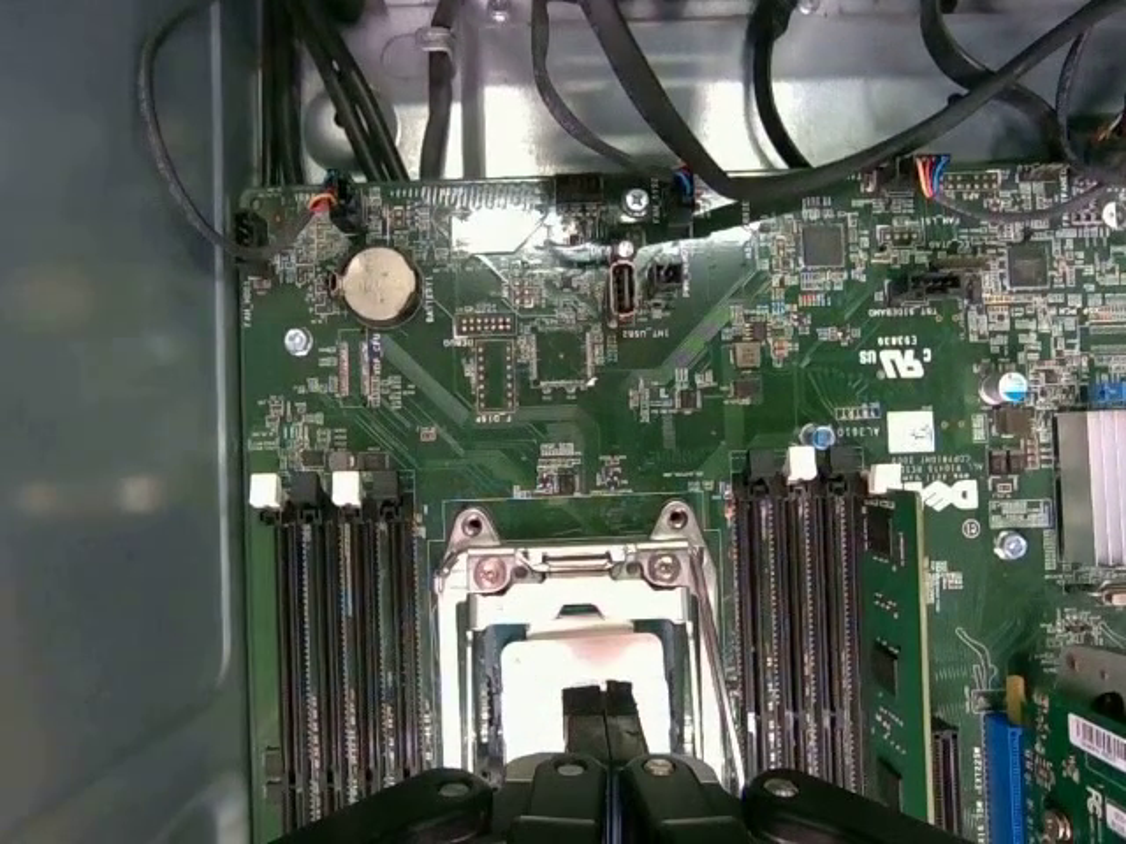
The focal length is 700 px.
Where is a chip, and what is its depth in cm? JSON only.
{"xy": [1026, 255], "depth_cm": 19.4}
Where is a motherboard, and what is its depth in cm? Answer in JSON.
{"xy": [776, 473], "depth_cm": 18.1}
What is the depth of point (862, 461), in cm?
18.0
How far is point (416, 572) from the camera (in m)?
0.189
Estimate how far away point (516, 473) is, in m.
0.192
